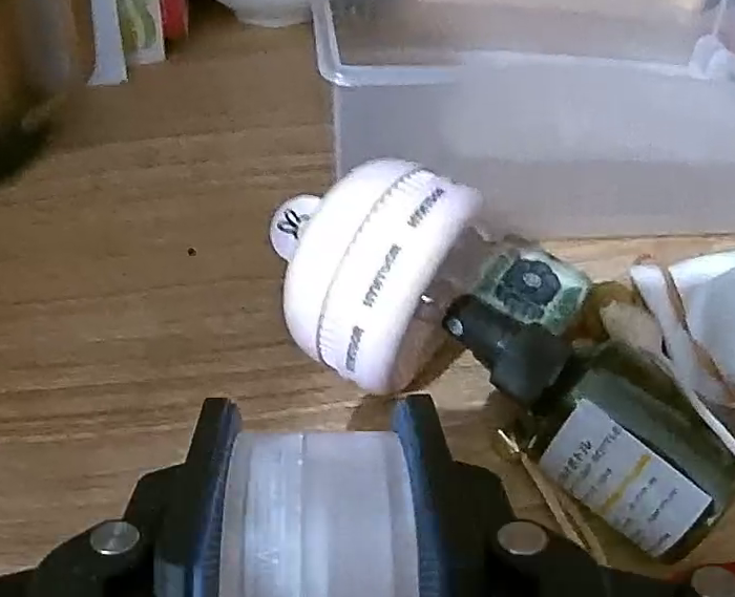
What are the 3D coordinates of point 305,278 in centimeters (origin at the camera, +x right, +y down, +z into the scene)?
(-1.5, -0.5, 15.7)

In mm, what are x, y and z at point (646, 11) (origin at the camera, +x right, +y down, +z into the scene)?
(163, -161, 319)

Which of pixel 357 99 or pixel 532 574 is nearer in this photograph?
pixel 532 574

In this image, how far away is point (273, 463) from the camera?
0.339 feet

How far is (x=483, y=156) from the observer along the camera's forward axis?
20.1 centimetres

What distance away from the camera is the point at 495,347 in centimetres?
17.6

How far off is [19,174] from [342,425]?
177mm

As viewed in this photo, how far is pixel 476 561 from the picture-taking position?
79 millimetres

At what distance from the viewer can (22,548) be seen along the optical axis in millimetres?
147

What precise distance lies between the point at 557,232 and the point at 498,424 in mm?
85

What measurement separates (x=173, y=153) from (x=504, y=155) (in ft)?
0.46

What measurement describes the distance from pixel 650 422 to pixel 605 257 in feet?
0.35

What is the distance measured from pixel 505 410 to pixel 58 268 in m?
0.16

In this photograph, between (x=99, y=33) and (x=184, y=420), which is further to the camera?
(x=99, y=33)

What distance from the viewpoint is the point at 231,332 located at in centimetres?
20.2

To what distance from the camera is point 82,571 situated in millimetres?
70

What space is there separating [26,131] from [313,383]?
16.0cm

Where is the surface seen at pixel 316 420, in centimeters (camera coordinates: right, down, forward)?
(-1.4, 3.5, 18.4)

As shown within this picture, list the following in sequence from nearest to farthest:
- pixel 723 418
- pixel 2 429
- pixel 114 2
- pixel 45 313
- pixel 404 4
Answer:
pixel 723 418, pixel 2 429, pixel 45 313, pixel 114 2, pixel 404 4

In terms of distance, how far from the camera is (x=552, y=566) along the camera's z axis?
7.4cm

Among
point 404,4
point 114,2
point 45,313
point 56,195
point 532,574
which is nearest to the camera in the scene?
point 532,574

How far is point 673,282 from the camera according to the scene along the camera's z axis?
0.638 feet

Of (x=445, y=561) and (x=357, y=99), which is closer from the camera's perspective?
(x=445, y=561)
